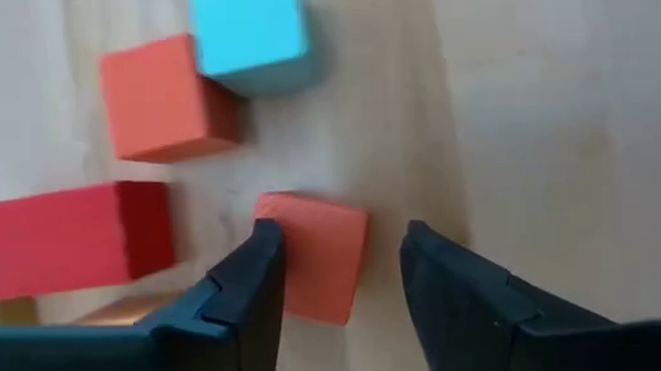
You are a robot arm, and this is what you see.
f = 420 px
Input: distance camera the small orange cube near column 317, row 251
Answer in cm. Return JSON.
Output: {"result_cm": 10.5}
Input: How far apart, point to point, are the spot at column 76, row 299 and the small orange cube near column 317, row 251 in cm? Return JSON.
Output: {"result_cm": 8.1}
Input: Tell me how far into the scene the spot at column 171, row 65 sits, measured from the camera. Answer in cm. Return JSON.
Output: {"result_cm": 9.8}
Input: Please determine whether the spot at column 76, row 299 is closer to the camera than the spot at column 95, row 204. Return JSON.
Output: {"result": false}
